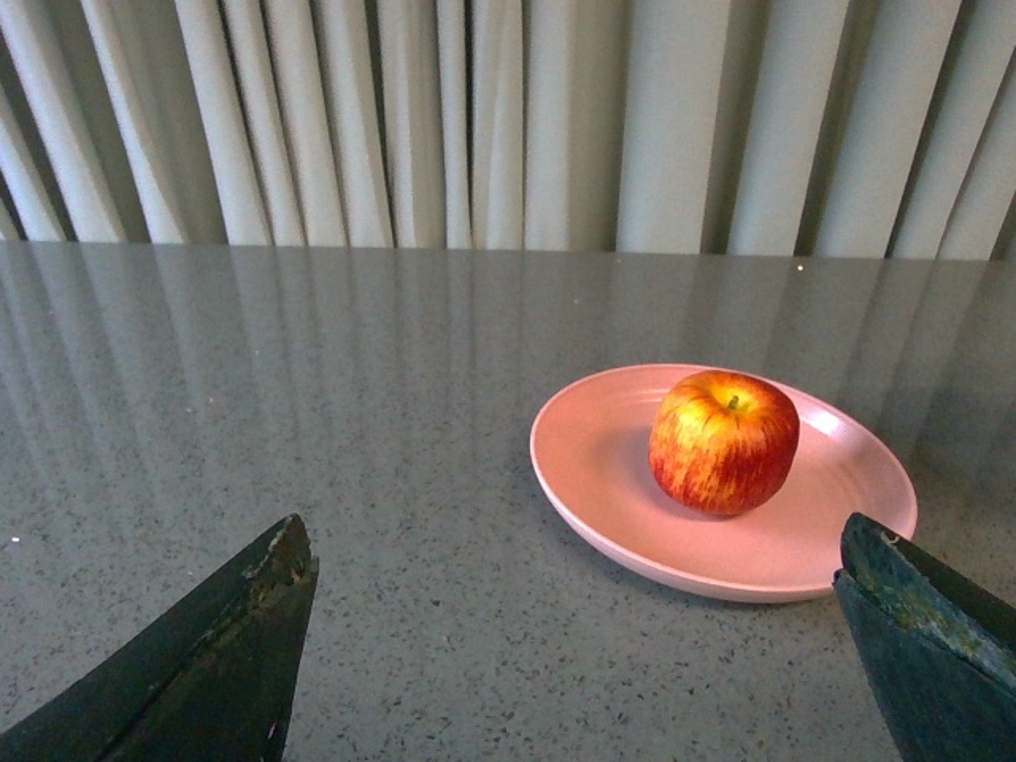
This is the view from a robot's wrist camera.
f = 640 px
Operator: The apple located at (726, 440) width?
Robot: Approx. 67 mm.
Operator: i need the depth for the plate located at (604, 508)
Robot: Approx. 331 mm.
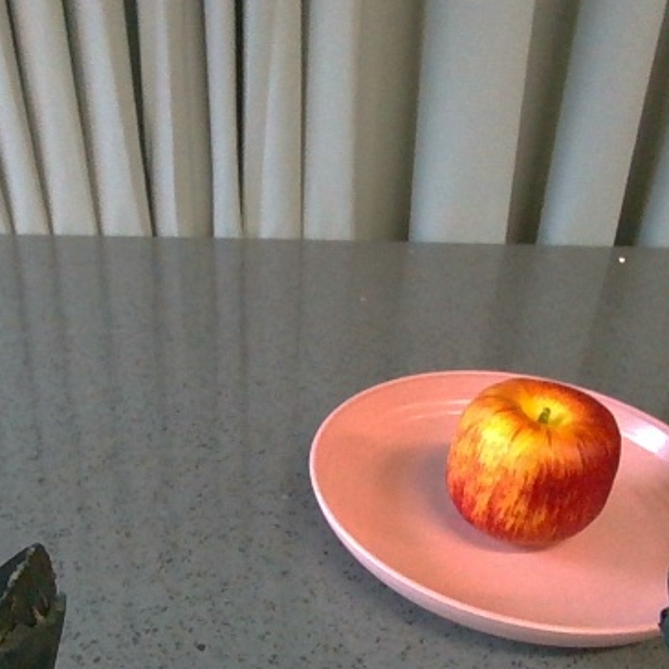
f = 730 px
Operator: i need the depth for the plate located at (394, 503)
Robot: Approx. 352 mm.
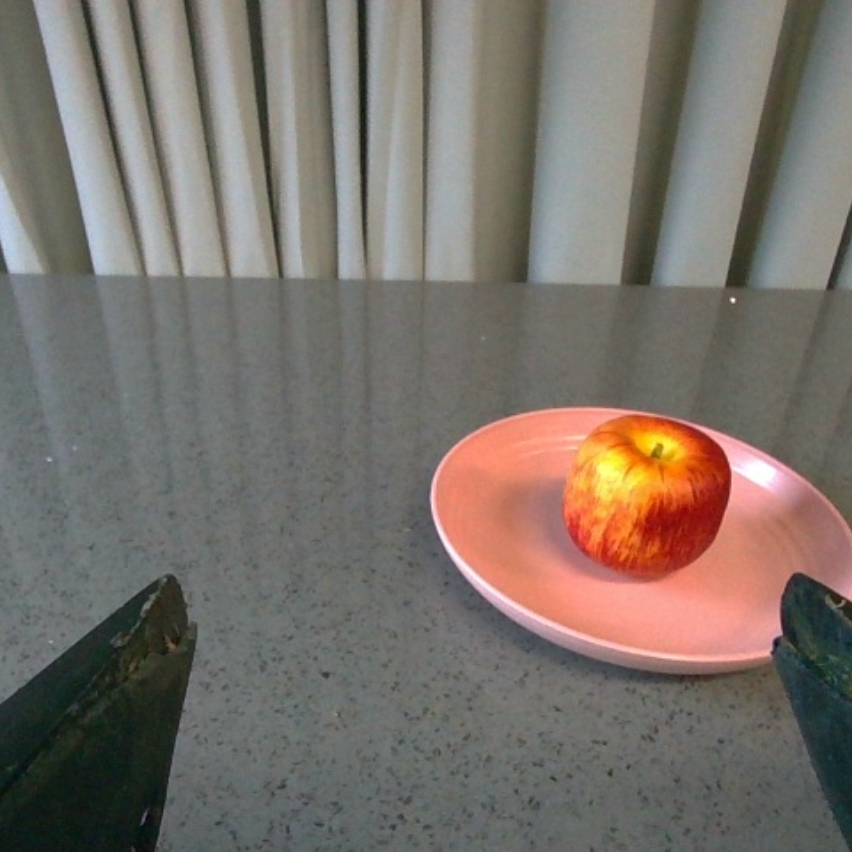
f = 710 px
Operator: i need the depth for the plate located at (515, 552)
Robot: Approx. 343 mm.
